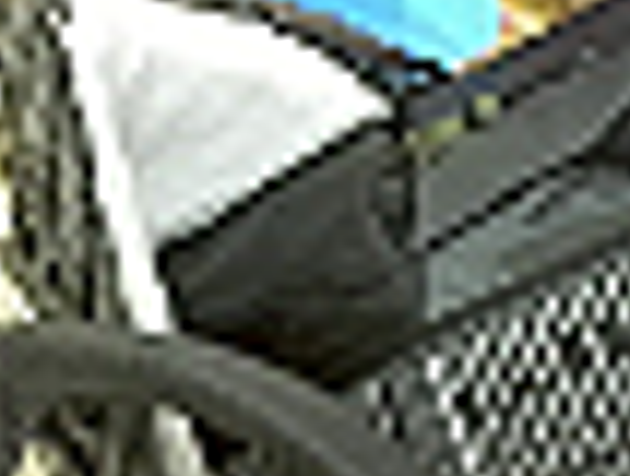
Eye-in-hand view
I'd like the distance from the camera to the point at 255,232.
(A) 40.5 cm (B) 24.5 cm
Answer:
B
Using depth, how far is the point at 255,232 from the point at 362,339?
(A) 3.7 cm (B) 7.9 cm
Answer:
A
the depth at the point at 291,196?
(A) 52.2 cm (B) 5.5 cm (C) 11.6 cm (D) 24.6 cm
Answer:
D
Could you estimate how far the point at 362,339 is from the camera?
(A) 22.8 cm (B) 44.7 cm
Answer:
A
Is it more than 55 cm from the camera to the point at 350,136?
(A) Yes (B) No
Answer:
B
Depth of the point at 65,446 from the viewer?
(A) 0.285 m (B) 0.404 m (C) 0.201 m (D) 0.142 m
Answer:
D
